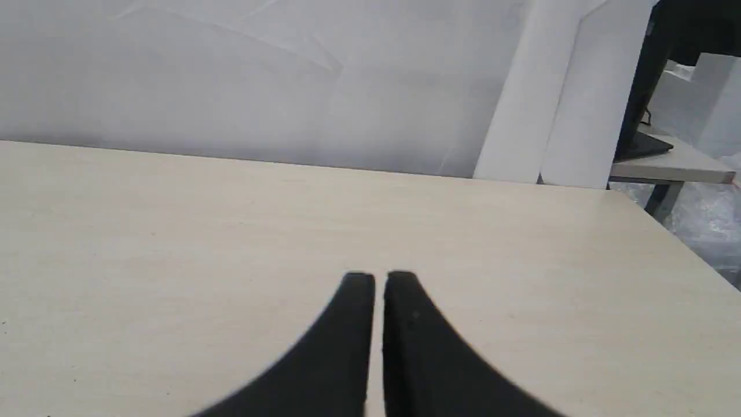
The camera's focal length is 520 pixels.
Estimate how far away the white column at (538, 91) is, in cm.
73.0
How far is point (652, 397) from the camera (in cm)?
40.5
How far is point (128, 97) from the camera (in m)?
0.67
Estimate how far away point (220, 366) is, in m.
0.37
